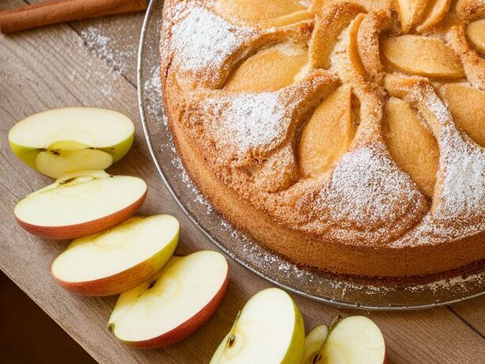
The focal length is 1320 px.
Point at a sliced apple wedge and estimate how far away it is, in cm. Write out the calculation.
Position in the image: (80, 205)
Edges: (17, 218), (145, 191)
Size in pixels = sqrt((145 - 17)^2 + (218 - 191)^2) = 131 px
Physical size ≈ 7.2 cm
Depth = focal length * physical size / size in pixels = 1320 * 7.2 / 131 = 72.5 cm
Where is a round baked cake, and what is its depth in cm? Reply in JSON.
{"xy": [392, 55], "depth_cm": 72.9}
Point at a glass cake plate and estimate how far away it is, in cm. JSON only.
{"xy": [377, 288], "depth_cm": 72.3}
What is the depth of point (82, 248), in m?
0.725
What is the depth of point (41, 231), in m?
0.721
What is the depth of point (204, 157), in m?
0.715
